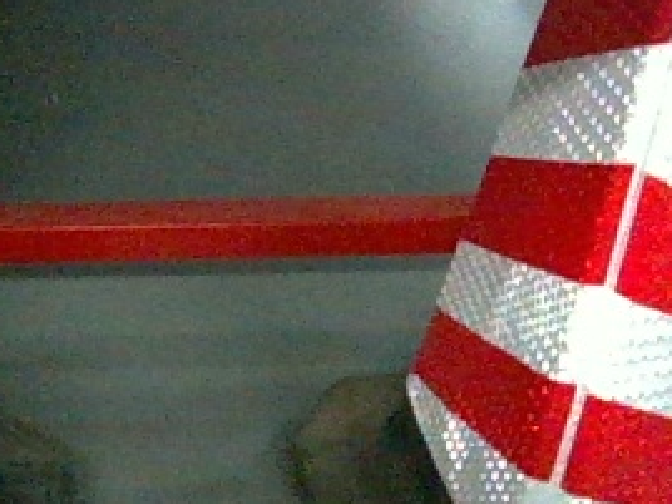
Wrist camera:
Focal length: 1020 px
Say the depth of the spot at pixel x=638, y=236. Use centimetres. About 52.5 centimetres.
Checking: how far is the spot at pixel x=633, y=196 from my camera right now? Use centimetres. About 51.6 centimetres.
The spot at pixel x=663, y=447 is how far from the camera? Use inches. About 23.4 inches.
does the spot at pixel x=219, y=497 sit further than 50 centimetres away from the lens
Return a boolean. True
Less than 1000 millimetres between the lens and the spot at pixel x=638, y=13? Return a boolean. True
